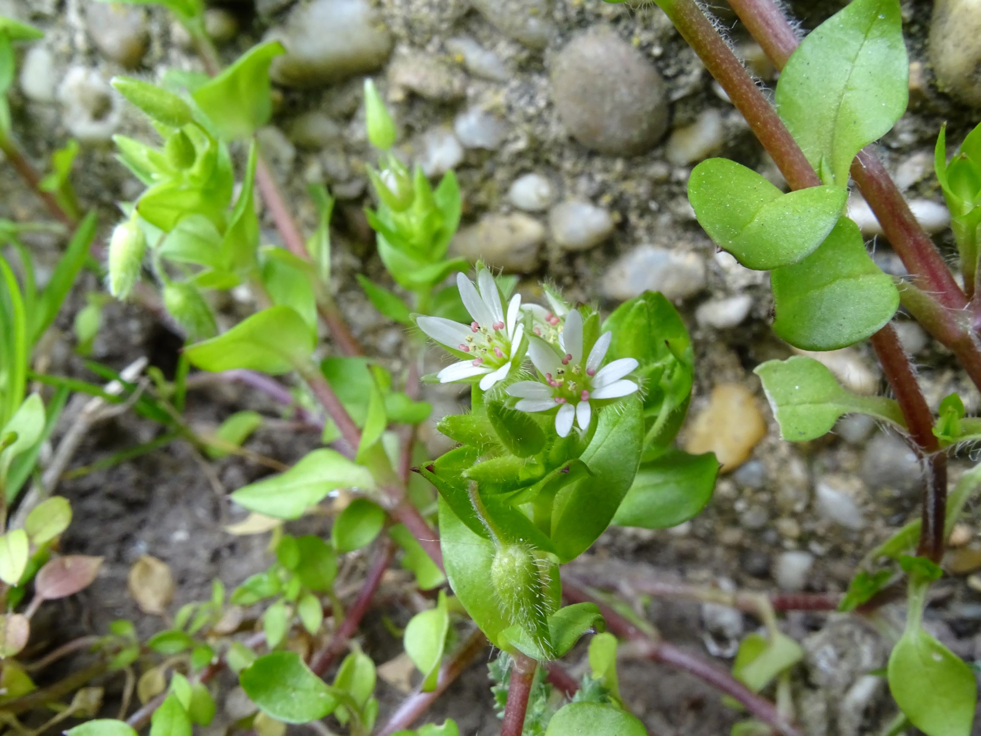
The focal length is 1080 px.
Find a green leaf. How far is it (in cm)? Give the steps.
Location: (603, 481)
Endpoints: (562, 561), (637, 400)
Span in pixels = sqrt((637 - 562)^2 + (561 - 400)^2) = 178 px
True span ≈ 1.2 cm
Depth = focal length * true span / span in pixels = 1080 * 1.2 / 178 = 7.3 cm
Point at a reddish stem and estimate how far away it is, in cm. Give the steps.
Location: (355, 610)
Endpoints: (318, 673), (394, 543)
Span in pixels = sqrt((394 - 318)^2 + (673 - 543)^2) = 151 px
True span ≈ 1.3 cm
Depth = focal length * true span / span in pixels = 1080 * 1.3 / 151 = 9.3 cm
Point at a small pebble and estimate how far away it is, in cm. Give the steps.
Location: (609, 94)
Endpoints: (572, 39), (648, 150)
Span in pixels = sqrt((648 - 572)^2 + (150 - 39)^2) = 135 px
True span ≈ 1.1 cm
Depth = focal length * true span / span in pixels = 1080 * 1.1 / 135 = 8.8 cm
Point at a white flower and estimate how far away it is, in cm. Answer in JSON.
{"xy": [573, 377], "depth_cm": 7.0}
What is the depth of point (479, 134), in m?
0.101
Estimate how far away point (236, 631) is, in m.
0.096
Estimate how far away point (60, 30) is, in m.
0.115
